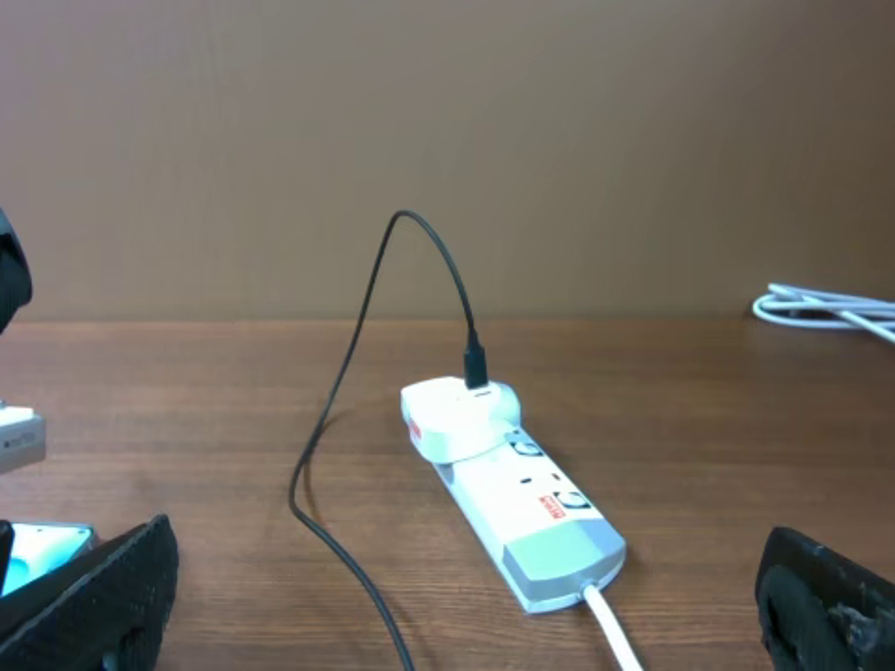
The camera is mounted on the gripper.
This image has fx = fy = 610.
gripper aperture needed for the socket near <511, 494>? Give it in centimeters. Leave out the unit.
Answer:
6.6
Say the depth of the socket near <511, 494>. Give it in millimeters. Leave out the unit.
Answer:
352
